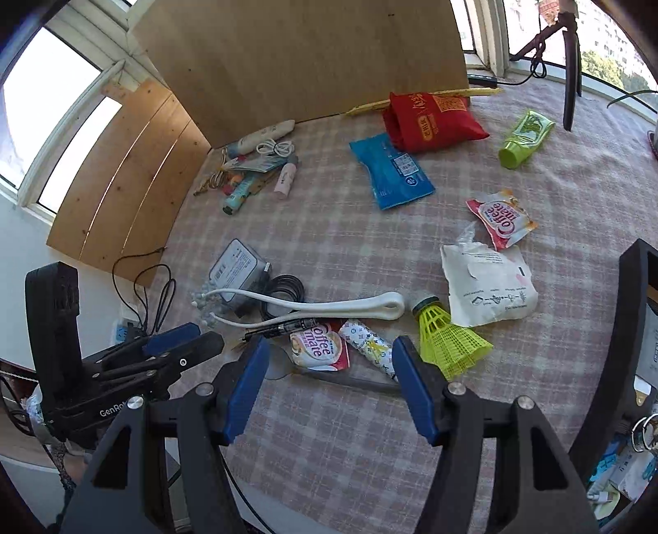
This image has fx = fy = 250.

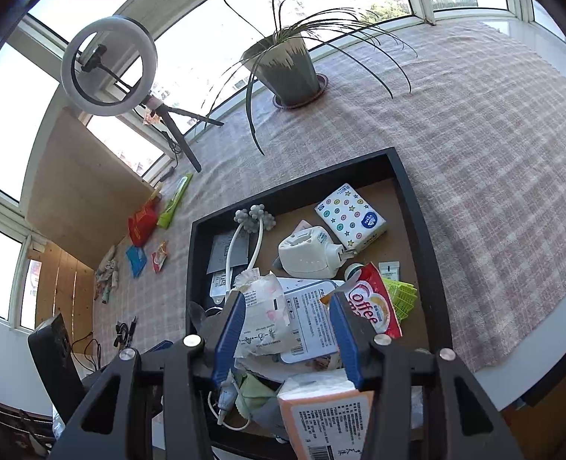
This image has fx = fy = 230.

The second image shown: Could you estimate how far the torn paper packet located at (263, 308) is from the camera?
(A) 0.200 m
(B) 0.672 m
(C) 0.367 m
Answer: (A) 0.200 m
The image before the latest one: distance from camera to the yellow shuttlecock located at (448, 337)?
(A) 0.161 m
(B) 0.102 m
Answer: (A) 0.161 m
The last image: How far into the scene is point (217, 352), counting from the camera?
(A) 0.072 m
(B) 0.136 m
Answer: (A) 0.072 m
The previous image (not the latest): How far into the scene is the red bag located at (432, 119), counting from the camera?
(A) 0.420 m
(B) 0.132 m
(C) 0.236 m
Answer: (C) 0.236 m
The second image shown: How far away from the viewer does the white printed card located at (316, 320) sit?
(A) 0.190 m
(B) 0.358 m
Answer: (A) 0.190 m
